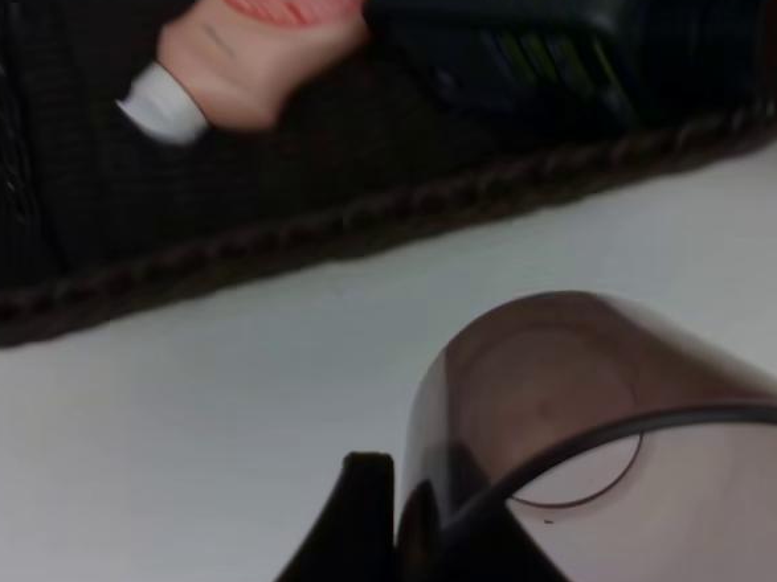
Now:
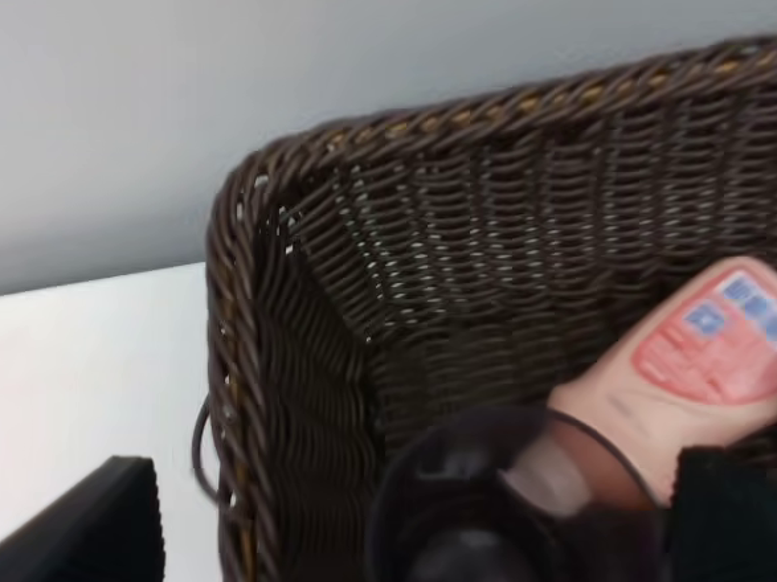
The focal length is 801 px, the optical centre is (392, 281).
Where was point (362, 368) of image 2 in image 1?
[5, 34]
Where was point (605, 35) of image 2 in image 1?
out of view
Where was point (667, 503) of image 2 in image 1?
[263, 119]
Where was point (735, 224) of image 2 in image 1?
out of view
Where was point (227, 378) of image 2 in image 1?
out of view
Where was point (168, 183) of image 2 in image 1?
out of view
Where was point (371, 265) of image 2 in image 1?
out of view
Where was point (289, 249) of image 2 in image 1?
out of view
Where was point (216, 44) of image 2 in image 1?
out of view
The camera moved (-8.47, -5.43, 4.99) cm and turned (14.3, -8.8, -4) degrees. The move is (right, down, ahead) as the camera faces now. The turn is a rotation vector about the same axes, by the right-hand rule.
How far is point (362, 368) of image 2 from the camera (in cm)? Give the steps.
Same point in image 1: (5, 34)
Lens distortion: small
Corrected for the turn = (5, 34) rotated by (-14.3, 8.8, 4) degrees = (170, 230)
Parallax in x = 170 - 362 = -192 px
Pixels from centre = 170 - 392 = -222 px
Depth = (focal length · move right - pixels from centre · move ahead) / parallax = (801 · (-8.47) - (-222) · 4.99) / (-192) = (-6784.47 - (-1107.78)) / (-192) = -5676.69 / (-192) = 29.6 cm
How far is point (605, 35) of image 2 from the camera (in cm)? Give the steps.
Same point in image 1: out of view, so can't triangulate
Estimated depth ≈ 32.8 cm
